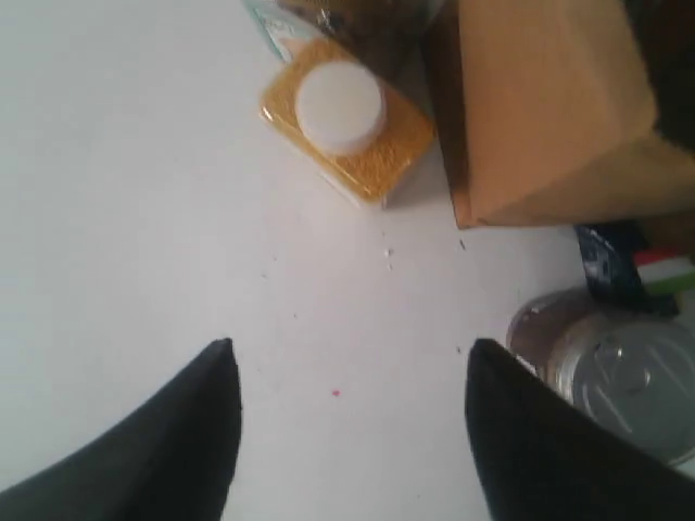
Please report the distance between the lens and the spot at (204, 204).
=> The spot at (204, 204) sits about 0.399 m away.
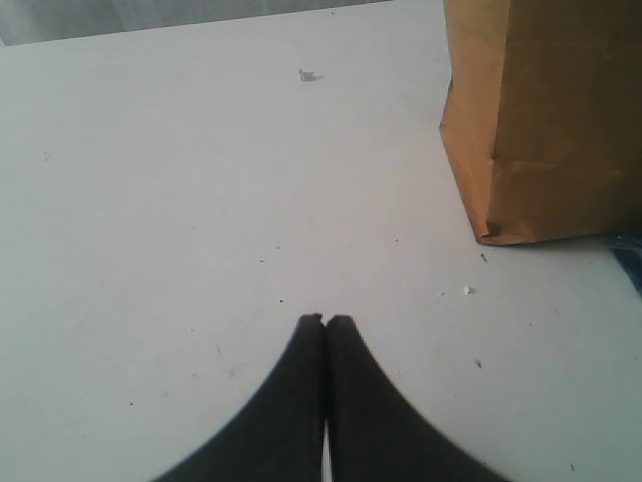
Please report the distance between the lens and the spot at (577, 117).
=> The spot at (577, 117) sits about 0.249 m away.
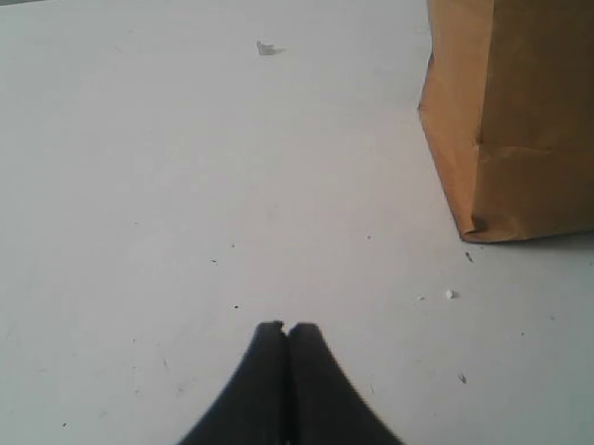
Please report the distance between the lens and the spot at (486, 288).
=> The spot at (486, 288) sits about 0.303 m away.
